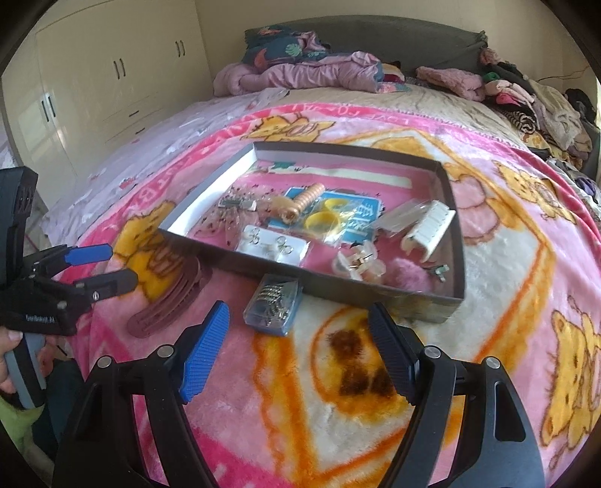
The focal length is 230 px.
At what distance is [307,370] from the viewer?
0.496ft

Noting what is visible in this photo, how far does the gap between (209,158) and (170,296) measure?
337 mm

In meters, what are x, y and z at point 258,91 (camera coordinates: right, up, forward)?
(-0.244, 0.966, 1.185)

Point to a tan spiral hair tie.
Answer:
[301, 204]

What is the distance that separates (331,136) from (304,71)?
97.4 cm

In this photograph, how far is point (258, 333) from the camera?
0.172m

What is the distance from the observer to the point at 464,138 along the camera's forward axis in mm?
427

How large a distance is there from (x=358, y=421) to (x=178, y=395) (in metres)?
0.126

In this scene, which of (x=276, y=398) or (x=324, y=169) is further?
(x=324, y=169)

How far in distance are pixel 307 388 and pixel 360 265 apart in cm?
10.1

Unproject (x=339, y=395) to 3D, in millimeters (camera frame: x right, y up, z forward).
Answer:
(29, -105, 137)

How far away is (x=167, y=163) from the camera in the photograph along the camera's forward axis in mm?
480

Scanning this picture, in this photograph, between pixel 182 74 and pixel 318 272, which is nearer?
pixel 318 272

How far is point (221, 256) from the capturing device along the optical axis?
200 millimetres

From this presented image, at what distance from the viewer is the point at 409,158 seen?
0.283 meters

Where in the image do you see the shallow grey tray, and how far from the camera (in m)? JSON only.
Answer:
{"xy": [210, 195], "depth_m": 0.297}

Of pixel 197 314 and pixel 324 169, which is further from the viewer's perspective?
pixel 324 169

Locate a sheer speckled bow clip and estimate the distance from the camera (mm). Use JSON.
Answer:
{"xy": [236, 210], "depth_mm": 246}

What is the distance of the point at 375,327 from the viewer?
103 mm

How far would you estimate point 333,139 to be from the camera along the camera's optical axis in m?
0.419
